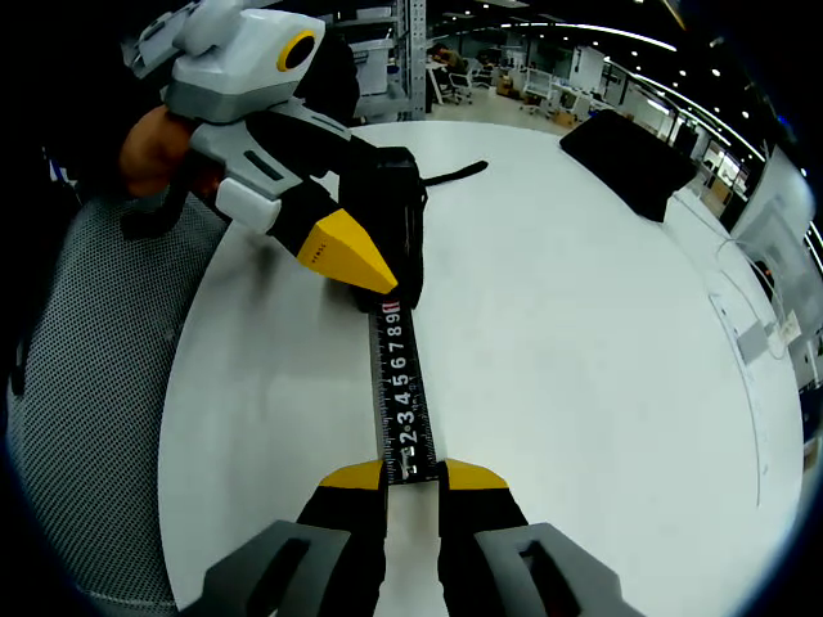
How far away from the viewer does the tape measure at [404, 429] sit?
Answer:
0.114 metres
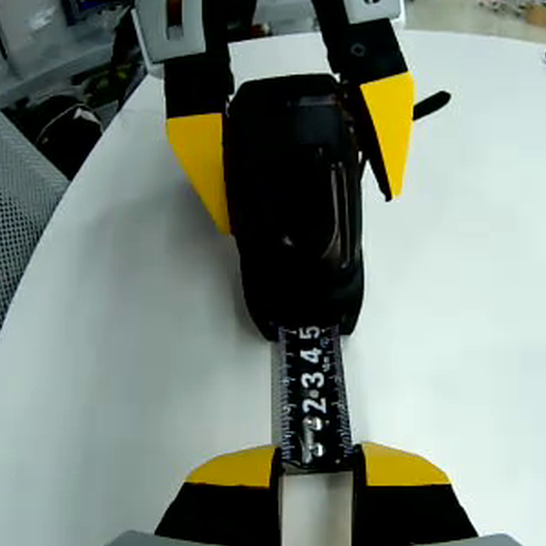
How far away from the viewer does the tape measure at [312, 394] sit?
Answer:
0.129 metres
